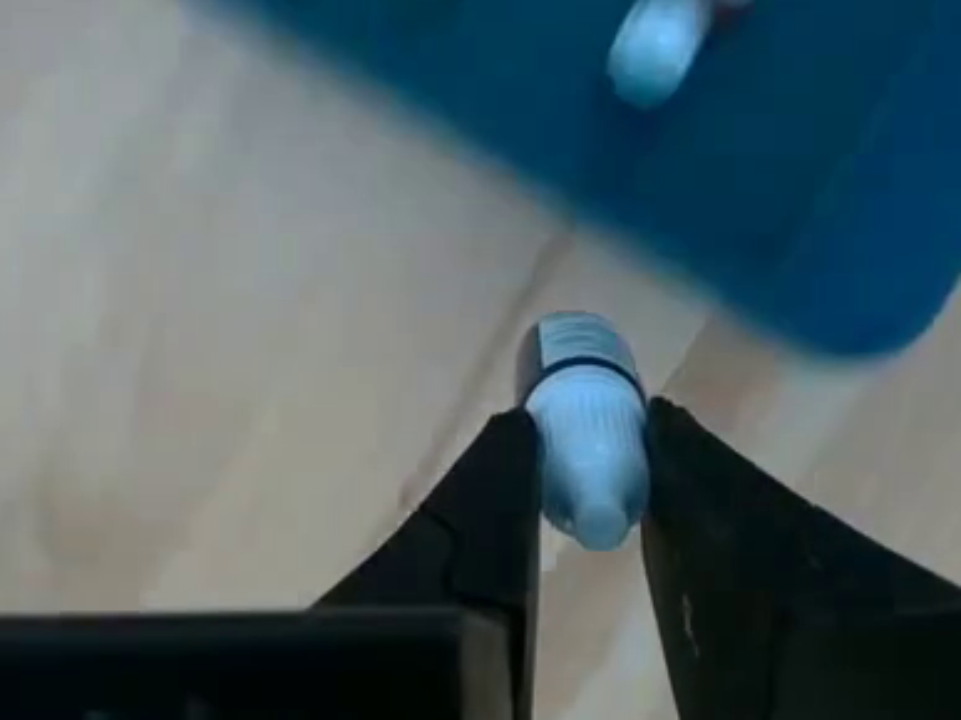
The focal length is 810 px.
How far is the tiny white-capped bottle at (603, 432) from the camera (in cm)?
10.1
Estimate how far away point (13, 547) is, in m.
0.223
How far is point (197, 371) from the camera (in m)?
0.218
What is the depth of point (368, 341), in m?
0.216
